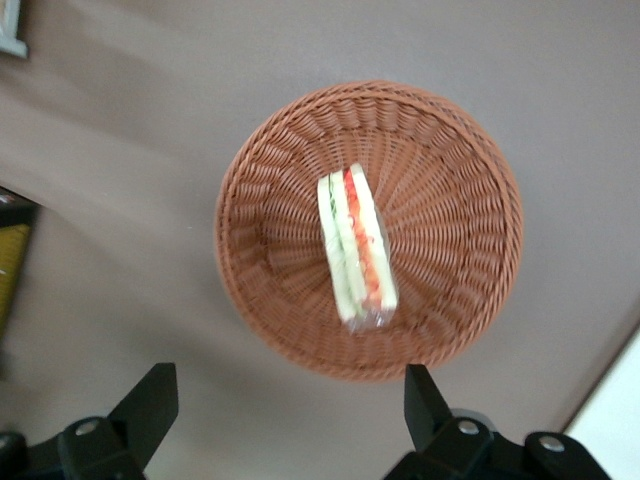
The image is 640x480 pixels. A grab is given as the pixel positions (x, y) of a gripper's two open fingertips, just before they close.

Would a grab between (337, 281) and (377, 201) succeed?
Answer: No

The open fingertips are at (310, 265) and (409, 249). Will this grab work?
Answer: Yes

